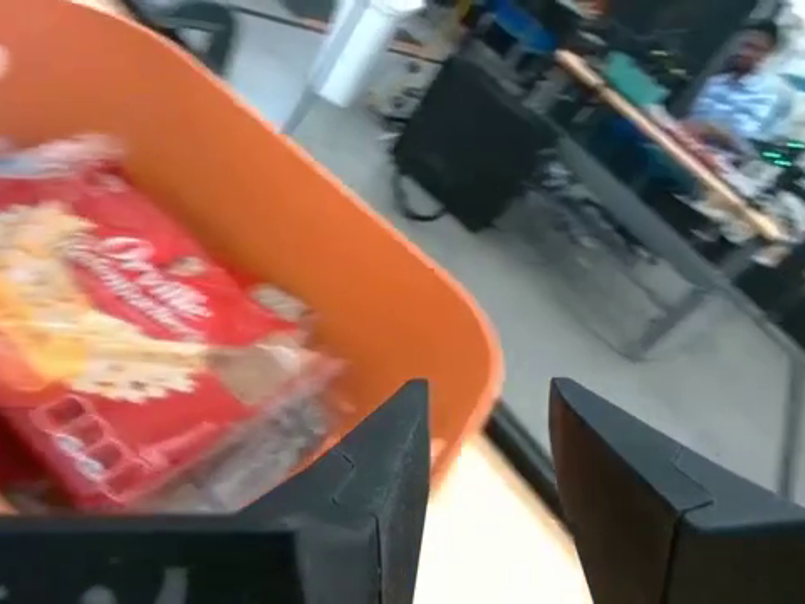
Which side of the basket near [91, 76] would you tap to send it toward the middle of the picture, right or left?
left

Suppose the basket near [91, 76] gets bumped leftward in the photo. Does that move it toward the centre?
no

